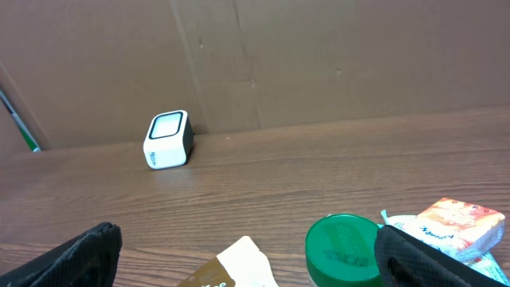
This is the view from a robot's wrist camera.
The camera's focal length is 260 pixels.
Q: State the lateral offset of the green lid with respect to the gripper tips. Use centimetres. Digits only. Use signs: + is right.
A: 7.0
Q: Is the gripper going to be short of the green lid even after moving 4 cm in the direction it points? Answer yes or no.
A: Yes.
